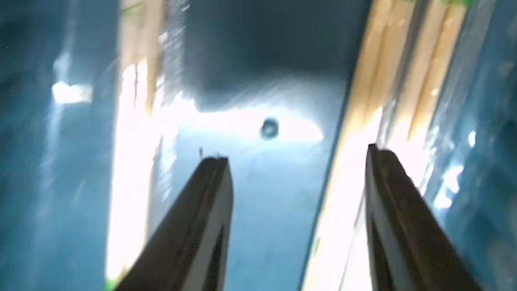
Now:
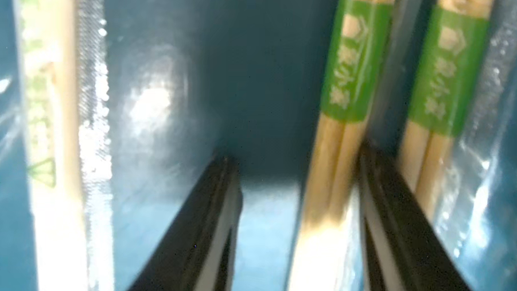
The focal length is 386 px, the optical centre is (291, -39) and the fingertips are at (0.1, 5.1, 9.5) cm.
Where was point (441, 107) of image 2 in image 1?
out of view
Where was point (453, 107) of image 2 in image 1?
out of view
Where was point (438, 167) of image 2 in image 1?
[453, 30]
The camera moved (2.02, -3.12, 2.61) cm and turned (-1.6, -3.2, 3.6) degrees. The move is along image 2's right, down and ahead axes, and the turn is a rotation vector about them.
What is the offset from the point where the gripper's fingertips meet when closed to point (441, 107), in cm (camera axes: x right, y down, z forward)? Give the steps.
In image 1: out of view, so can't triangulate
Depth by eye ≈ 9.1 cm
Right of the camera ≈ 3.5 cm
Down from the camera ≈ 3.2 cm
Offset = (right, down, depth) - fingertips = (3.5, 3.2, 9.1) - (0.1, 5.1, 9.5) = (3.4, -1.9, -0.4) cm
Is that point where the fingertips would close? no
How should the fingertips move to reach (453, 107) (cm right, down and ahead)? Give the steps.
In image 1: out of view, so can't triangulate
Depth by eye ≈ 9.1 cm
Right of the camera ≈ 3.8 cm
Down from the camera ≈ 3.2 cm
Offset = (right, down, depth) - fingertips = (3.8, 3.2, 9.1) - (0.1, 5.1, 9.5) = (3.7, -1.9, -0.4) cm
Is that point where the fingertips would close? no
